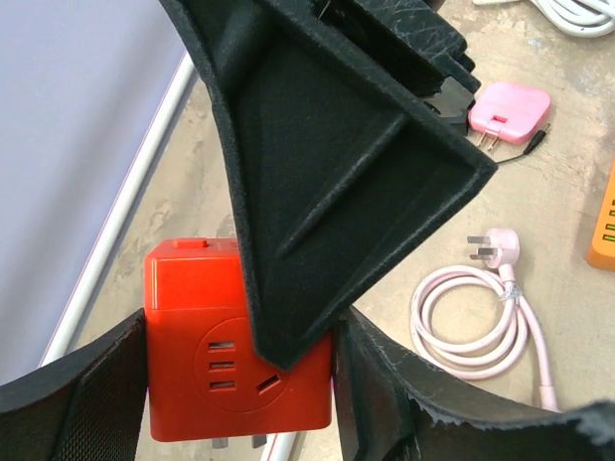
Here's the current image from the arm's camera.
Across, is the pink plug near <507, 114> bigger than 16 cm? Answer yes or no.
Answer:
no
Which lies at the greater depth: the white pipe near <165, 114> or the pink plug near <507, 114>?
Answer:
the white pipe
